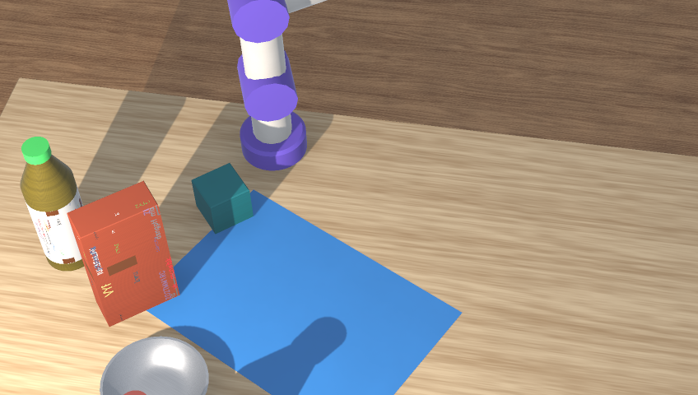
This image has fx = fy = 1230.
<question>Estimate depth: the cube near (x=222, y=197).</question>
<answer>4.8 ft</answer>
<question>how wide would u say the box near (x=125, y=253) is</question>
<answer>0.3 ft</answer>
<question>Looking at this photo, what's the depth of the box near (x=125, y=253)?</question>
<answer>4.4 ft</answer>
